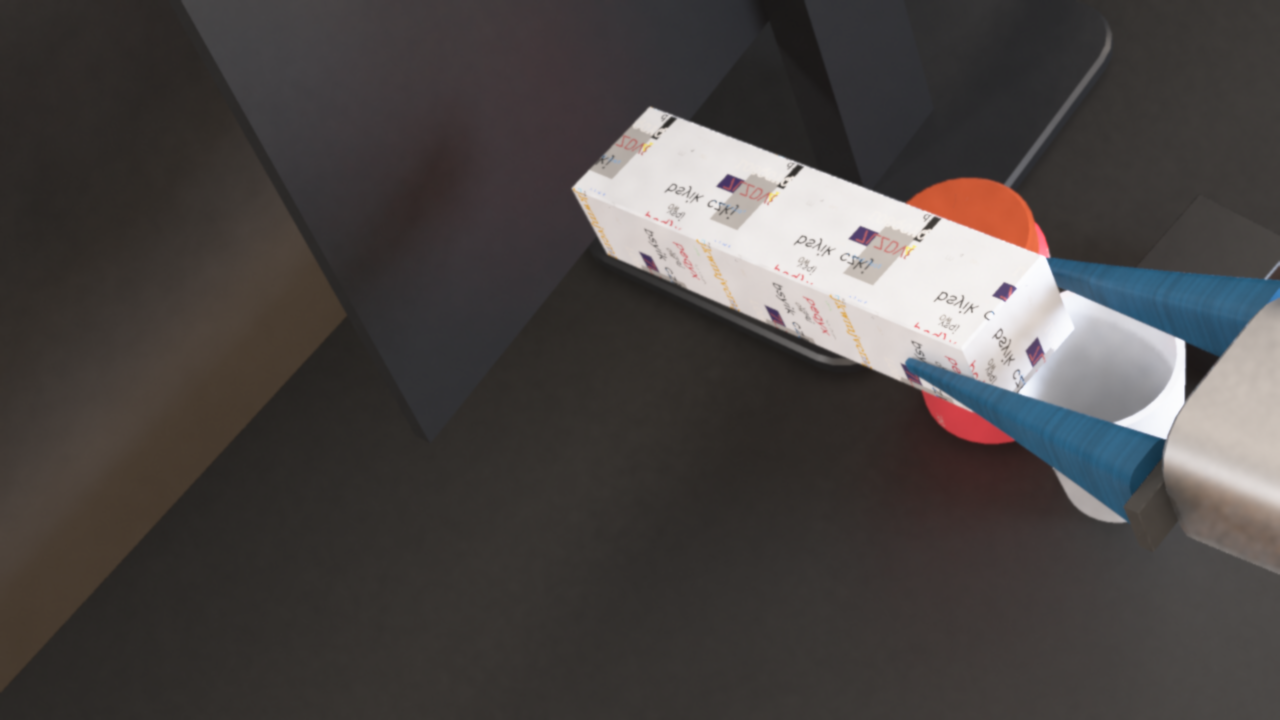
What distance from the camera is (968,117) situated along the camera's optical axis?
1399mm

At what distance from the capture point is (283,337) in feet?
4.94

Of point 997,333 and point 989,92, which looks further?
point 989,92

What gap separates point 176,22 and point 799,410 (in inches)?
12.59

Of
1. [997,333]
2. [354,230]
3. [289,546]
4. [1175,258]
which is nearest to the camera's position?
[997,333]

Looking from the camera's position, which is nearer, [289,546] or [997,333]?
[997,333]

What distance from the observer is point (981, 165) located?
1.38 meters

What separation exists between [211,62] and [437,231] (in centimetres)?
16.0

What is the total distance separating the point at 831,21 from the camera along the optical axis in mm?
1305

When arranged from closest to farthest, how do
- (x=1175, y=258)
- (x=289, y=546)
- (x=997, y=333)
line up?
1. (x=997, y=333)
2. (x=1175, y=258)
3. (x=289, y=546)

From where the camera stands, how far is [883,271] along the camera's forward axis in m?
1.02

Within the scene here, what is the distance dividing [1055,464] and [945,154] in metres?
0.44

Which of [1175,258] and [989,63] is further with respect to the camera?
[989,63]

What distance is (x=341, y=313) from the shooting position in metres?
1.53

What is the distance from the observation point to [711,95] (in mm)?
1444

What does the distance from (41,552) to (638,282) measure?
1.001 ft

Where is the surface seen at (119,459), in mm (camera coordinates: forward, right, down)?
(1452, -243, 47)

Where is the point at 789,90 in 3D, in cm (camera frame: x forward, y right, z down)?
(143.4, 6.9, -12.4)

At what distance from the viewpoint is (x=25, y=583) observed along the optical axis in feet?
4.72

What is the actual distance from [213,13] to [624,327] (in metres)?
0.40

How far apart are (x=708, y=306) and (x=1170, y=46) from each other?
0.24 m

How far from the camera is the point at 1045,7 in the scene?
1423 millimetres

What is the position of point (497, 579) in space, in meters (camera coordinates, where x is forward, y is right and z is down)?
(1.334, -0.061, 0.094)
